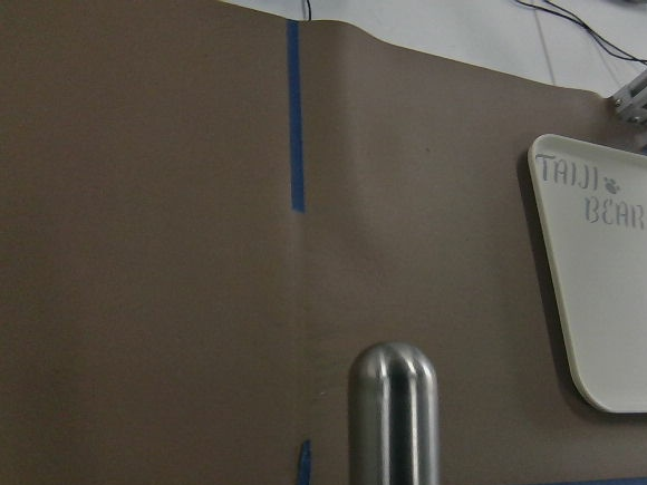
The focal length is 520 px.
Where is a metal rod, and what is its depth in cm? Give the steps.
Pixel: (393, 378)
Opposite edges: (349, 438), (437, 438)
Apparent span = 437 - 349 = 88 px
True span ~ 2.0 cm
Distance = focal length * true span / apparent span = 520 * 2.0 / 88 = 11.8 cm
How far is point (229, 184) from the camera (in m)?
0.371
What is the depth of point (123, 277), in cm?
32.5
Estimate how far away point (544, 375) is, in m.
0.415
